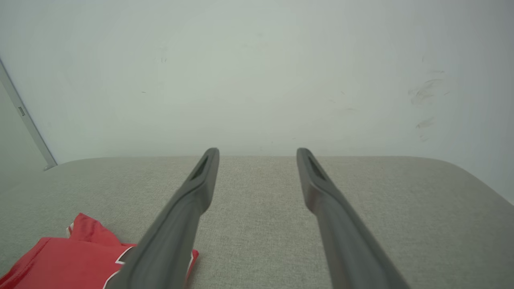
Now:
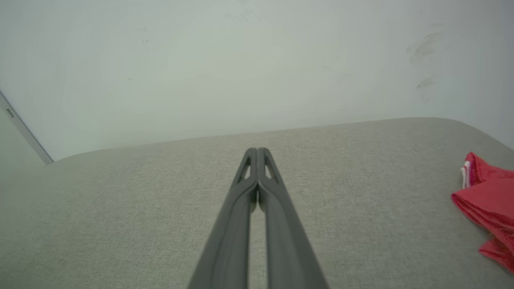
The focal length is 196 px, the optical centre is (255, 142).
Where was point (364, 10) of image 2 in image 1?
[371, 54]
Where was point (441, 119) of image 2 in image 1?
[438, 162]
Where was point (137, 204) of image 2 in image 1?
[143, 220]
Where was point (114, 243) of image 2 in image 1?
hidden
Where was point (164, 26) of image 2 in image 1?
[183, 49]
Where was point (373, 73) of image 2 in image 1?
[375, 110]
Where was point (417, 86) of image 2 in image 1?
[417, 126]
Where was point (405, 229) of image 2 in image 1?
[397, 270]
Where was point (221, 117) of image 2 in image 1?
[227, 137]
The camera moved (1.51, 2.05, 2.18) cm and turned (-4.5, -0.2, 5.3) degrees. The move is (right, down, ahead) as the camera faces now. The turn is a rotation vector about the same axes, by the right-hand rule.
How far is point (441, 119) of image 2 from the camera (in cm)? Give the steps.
In image 1: (438, 162)
Lens distortion: too large to triangulate
Depth by eye ≈ 39.6 cm
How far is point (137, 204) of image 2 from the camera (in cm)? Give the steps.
In image 1: (143, 220)
Lens distortion: small
Corrected for the turn = (143, 220) rotated by (4.5, 0.2, -5.3) degrees = (154, 212)
Parallax in x = 154 − 137 = 17 px
Pixels from centre = 154 − 255 = -101 px
Depth = (focal length × move right − pixels from centre × move ahead) ÷ parallax = (196 × 1.51 − (-101) × 2.18) ÷ 17 = (295.96 − (-220.18)) ÷ 17 = 516.14 ÷ 17 = 30.4 cm
